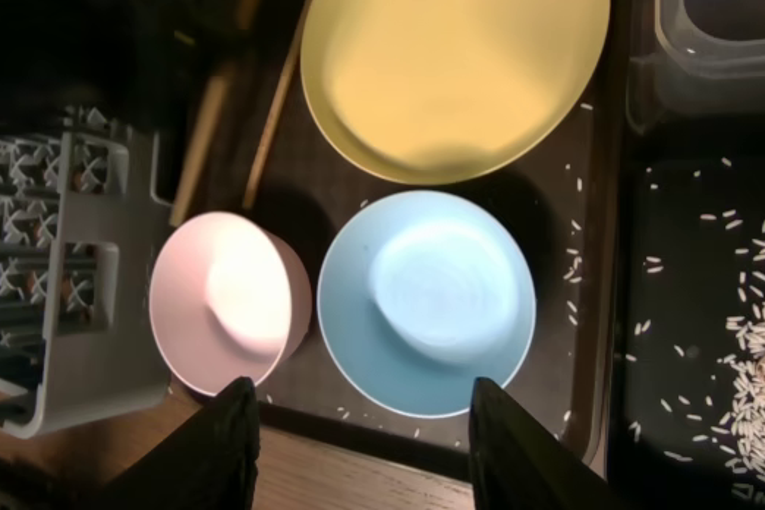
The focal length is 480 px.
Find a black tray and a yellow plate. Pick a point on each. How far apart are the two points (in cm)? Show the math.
Black tray: at (686, 298), depth ≈ 24.1 cm
Yellow plate: at (447, 65), depth ≈ 29.6 cm
Gap across the image ≈ 17.9 cm
Depth gap = 29.6 - 24.1 = 5.5 cm
Distance = √(gap across the image² + depth gap²) = √(17.9² + 5.5²) = 18.7 cm
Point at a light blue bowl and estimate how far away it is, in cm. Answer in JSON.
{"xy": [425, 298], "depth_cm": 29.4}
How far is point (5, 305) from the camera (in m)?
0.433
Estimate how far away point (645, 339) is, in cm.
24.8
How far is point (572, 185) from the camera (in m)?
0.264
